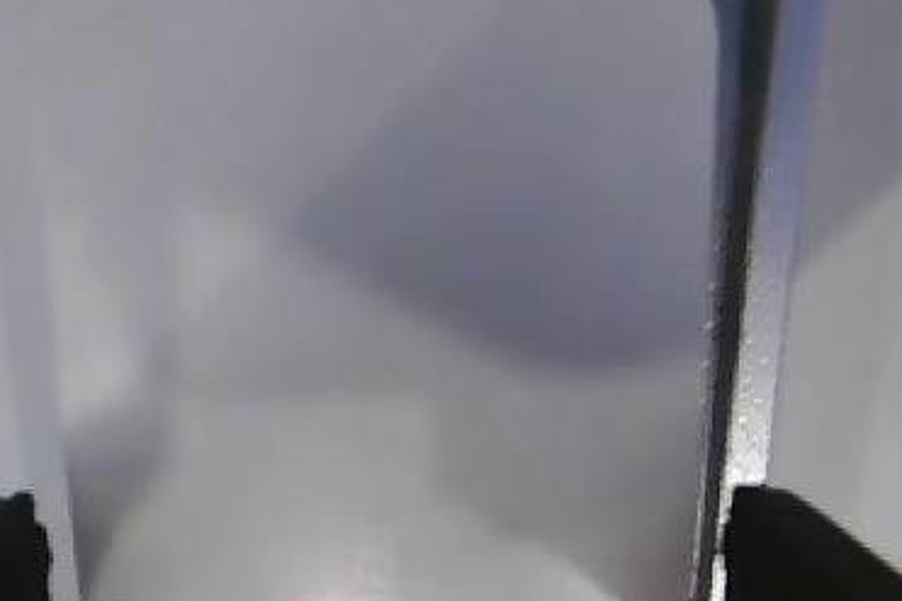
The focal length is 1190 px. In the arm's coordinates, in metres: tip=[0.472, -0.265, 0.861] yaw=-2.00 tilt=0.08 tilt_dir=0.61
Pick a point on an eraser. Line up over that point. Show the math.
Eraser: at (373, 388)
Where the gripper would land: (379, 545)
Gap right in the image ≈ -0.001 m
Gap up in the image ≈ 0.017 m
Image right, in the arm's axes = (cos(yaw), sin(yaw)) = (cos(-2.00), sin(-2.00)) = (-0.416, -0.909)
Image up, in the arm's axes = (-sin(yaw), cos(yaw)) = (0.909, -0.416)
Move = gap right × image right + gap up × image up = -0.001 × (-0.416, -0.909) + 0.017 × (0.909, -0.416) = (0.016, -0.006) m
New position = tip + move = (0.472, -0.265) + (0.016, -0.006) = (0.488, -0.271) m
Distance to move = √(0.016² + (-0.006)²) = 0.017 m
Lined up to begin with (within 0.02 m)? 0.017 < 0.02, so yes
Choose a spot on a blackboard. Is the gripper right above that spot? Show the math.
Blackboard: at (385, 336)
Where the gripper would land: (379, 545)
Gap right in the image ≈ 0.000 m
Gap up in the image ≈ 0.023 m
Image right, in the arm's axes = (cos(yaw), sin(yaw)) = (cos(-2.00), sin(-2.00)) = (-0.416, -0.909)
Image up, in the arm's axes = (-sin(yaw), cos(yaw)) = (0.909, -0.416)
Move = gap right × image right + gap up × image up = 0.000 × (-0.416, -0.909) + 0.023 × (0.909, -0.416) = (0.021, -0.010) m
New position = tip + move = (0.472, -0.265) + (0.021, -0.010) = (0.493, -0.275) m
Distance to move = √(0.021² + (-0.010)²) = 0.023 m
Lined up (within 0.02 m)? 0.023 ≥ 0.02, so no
